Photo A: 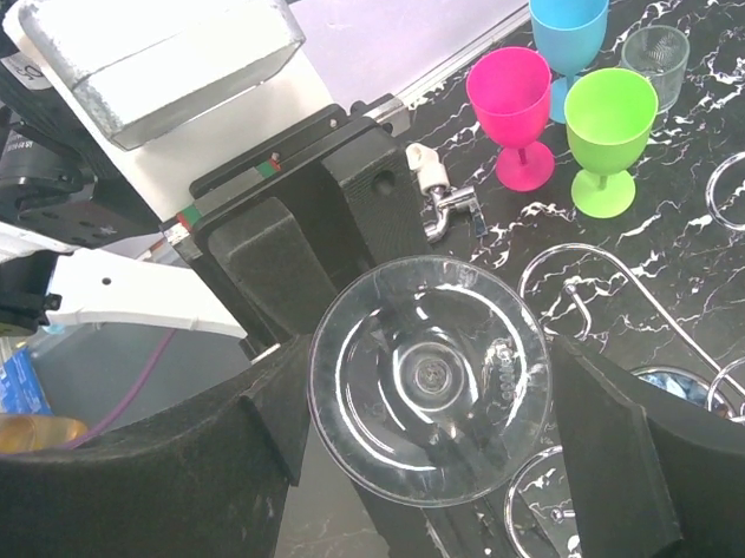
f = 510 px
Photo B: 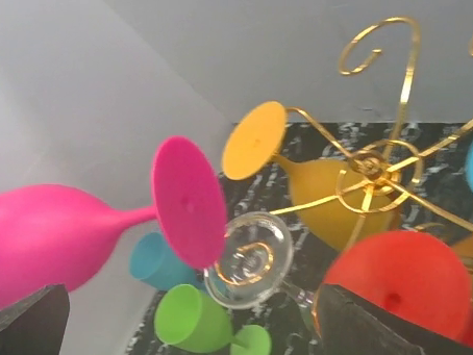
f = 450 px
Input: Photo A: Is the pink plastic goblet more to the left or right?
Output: Right.
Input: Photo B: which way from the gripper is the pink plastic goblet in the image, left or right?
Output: Left.
